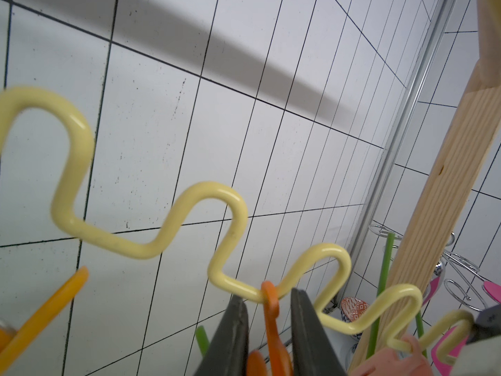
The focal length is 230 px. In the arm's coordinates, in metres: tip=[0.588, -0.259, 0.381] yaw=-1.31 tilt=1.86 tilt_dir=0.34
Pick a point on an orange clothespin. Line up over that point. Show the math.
Orange clothespin: pixel (272, 315)
Where the gripper would land: (264, 300)
Error right in the picture ≈ 0.003 m
Error up in the picture ≈ -0.008 m
Picture right, in the arm's axes = (cos(yaw), sin(yaw)) = (cos(-1.31), sin(-1.31)) = (0.258, -0.966)
Picture up, in the arm's axes = (-sin(yaw), cos(yaw)) = (0.966, 0.258)
Move = error right · picture right + error up · picture up = 0.003 · (0.258, -0.966) + (-0.008) · (0.966, 0.258) = (-0.007, -0.005) m
Goal = tip + move = (0.588, -0.259) + (-0.007, -0.005) = (0.581, -0.264) m
Distance to move = √((-0.007)² + (-0.005)²) = 0.009 m
Lined up already (within 0.02 m)? 0.009 < 0.02, so yes
